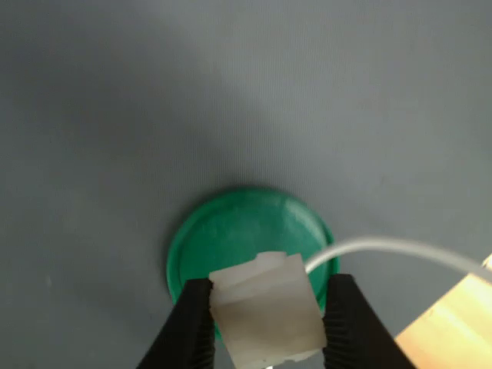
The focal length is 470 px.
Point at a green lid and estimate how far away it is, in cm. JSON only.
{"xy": [247, 222], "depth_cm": 22.8}
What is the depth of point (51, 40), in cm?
19.9
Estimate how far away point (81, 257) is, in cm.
23.3
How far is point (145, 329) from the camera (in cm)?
24.8
